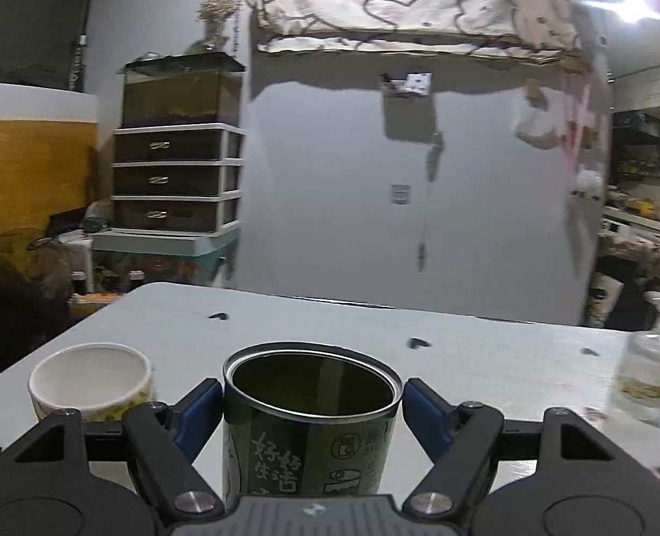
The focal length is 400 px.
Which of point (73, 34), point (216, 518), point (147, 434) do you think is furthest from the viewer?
point (73, 34)

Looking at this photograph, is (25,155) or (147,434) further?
(25,155)

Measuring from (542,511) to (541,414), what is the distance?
1.082 ft

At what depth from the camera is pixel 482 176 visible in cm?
106.5

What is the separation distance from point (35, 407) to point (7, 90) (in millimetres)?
1077

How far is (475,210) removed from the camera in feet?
3.582

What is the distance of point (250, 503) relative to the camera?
2.25 inches

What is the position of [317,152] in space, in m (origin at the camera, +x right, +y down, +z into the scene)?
(-0.034, -0.327, 1.106)

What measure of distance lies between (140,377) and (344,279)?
1024 millimetres

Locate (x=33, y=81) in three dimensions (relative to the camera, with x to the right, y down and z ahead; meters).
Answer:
(-0.880, -0.587, 0.863)

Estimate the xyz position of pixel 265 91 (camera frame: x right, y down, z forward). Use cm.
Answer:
(-18.2, -51.5, 107.6)

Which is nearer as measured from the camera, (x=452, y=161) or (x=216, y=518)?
(x=216, y=518)

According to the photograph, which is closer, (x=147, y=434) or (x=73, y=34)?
(x=147, y=434)

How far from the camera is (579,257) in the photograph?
3.518 ft

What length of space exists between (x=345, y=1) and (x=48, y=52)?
927 mm

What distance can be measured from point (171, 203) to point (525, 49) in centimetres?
106.2

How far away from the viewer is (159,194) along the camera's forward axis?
950 millimetres

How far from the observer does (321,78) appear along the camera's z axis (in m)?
1.046

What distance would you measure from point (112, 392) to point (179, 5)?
1305 mm

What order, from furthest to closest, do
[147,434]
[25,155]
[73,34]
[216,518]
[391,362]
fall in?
[73,34] → [25,155] → [391,362] → [147,434] → [216,518]

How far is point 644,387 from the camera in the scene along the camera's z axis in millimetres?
298

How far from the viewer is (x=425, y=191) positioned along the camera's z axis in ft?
3.604

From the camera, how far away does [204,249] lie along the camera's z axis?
0.933 m
